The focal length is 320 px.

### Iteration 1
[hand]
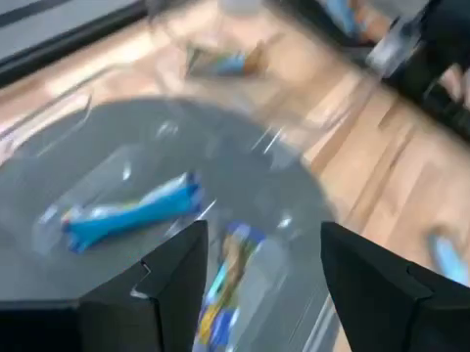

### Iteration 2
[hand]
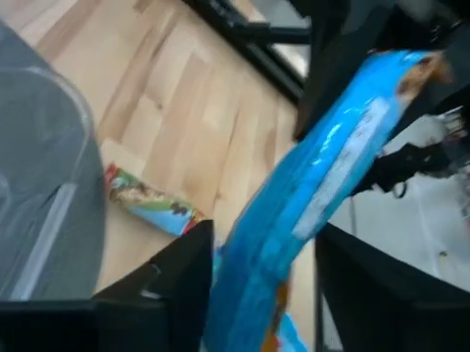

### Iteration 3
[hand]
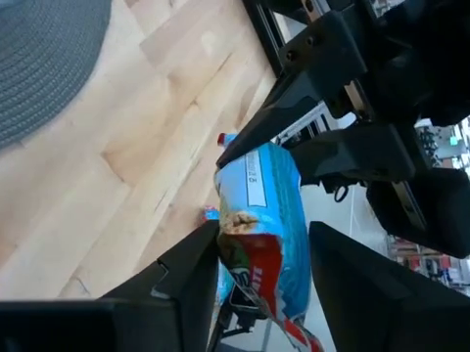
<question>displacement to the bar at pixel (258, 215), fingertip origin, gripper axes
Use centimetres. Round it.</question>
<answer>0 cm to the left, 1 cm up, 1 cm back</answer>
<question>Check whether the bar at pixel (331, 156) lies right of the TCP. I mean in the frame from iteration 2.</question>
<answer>Yep</answer>
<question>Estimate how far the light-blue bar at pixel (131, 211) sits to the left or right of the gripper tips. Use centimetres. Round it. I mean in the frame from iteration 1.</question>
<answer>11 cm to the left</answer>
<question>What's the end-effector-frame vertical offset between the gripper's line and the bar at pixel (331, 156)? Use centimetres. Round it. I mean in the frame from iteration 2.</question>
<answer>3 cm up</answer>
